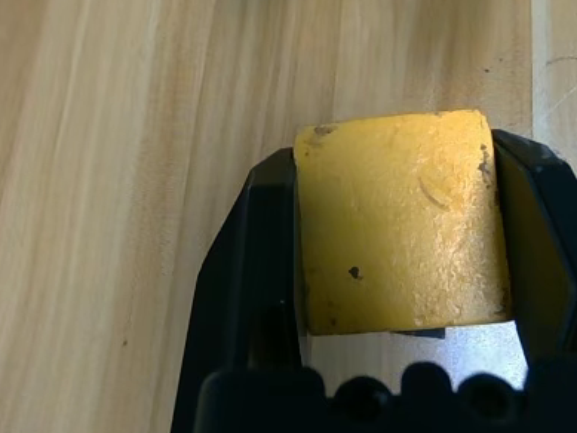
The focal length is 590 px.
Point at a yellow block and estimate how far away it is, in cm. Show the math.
Position in the image: (399, 215)
Opposite edges: (390, 118), (411, 329)
Apparent span = √((411 − 390)² + (329 − 118)²) = 212 px
True span ≈ 4.3 cm
Distance = focal length × true span ÷ apparent span = 590 × 4.3 ÷ 212 = 12.0 cm
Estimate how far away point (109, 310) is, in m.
0.231
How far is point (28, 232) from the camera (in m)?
0.241
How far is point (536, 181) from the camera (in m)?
0.102
